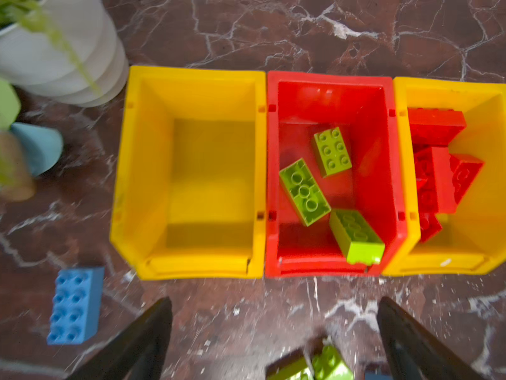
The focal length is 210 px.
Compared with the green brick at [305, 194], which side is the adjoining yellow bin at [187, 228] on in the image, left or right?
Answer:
Left
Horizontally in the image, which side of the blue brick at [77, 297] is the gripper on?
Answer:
Right
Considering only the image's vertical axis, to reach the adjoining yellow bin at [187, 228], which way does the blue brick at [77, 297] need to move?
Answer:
Up
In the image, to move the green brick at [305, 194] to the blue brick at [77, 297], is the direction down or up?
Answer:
Down
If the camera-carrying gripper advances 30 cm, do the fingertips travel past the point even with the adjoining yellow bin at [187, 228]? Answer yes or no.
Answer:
Yes
